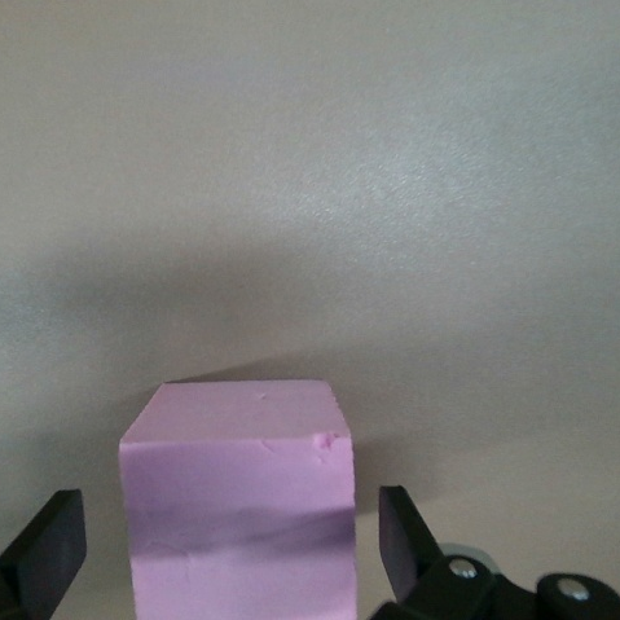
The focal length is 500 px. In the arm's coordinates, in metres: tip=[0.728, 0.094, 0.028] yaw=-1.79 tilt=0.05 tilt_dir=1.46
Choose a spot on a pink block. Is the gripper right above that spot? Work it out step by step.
Pink block: pixel (234, 510)
Where the gripper would land: (232, 493)
Gap right in the image ≈ 0.003 m
Gap up in the image ≈ 0.008 m, ignoring height (the point only appears below the landing spot because of the viewpoint)
Image right, in the arm's axes = (cos(yaw), sin(yaw)) = (cos(-1.79), sin(-1.79)) = (-0.217, -0.976)
Image up, in the arm's axes = (-sin(yaw), cos(yaw)) = (0.976, -0.217)
Move = gap right * image right + gap up * image up = 0.003 * (-0.217, -0.976) + 0.008 * (0.976, -0.217) = (0.007, -0.005) m
Goal = tip + move = (0.728, 0.094) + (0.007, -0.005) = (0.735, 0.089) m
Length of the move = sqrt(0.007^2 + (-0.005)^2) = 0.009 m
Lined up (within 0.02 m)? 0.009 < 0.02, so yes
